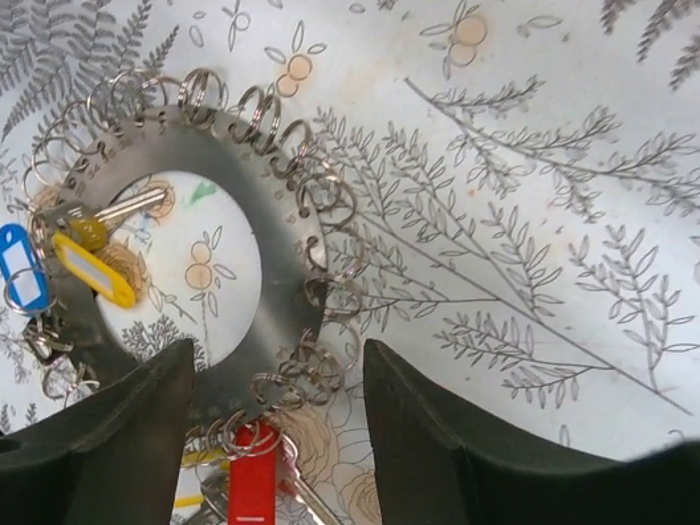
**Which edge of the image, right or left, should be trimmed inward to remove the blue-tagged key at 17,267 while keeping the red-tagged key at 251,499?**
left

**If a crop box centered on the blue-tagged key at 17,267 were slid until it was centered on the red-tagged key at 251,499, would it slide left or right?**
right

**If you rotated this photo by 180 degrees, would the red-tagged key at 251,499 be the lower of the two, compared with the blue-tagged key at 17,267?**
no

